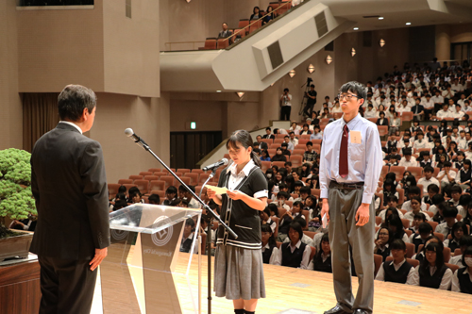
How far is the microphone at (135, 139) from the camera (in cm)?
263.9
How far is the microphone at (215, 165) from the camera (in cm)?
279.7
